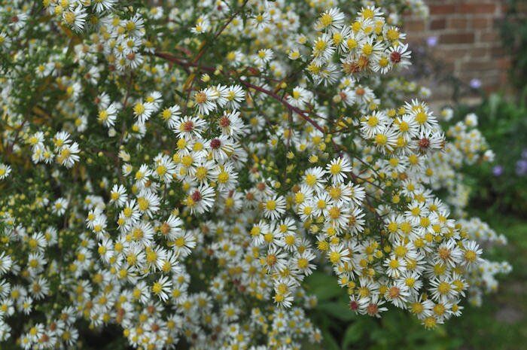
(1) Is the red brick @ (476, 8) more than 6 meters from where the picture was taken?
Solution: no
(2) Give me the depth of the point at (159, 211). Use m.
Solution: 2.09 meters
(3) Tell me the distance from the viewpoint to the point at (220, 173). Use m.
Solution: 2.01 meters
(4) Need the closer of the point at (412, 34) and the point at (199, 128) to the camera.
Solution: the point at (199, 128)
(5) The point at (220, 173) to the red brick @ (476, 8), how far in m?
Solution: 2.65 meters
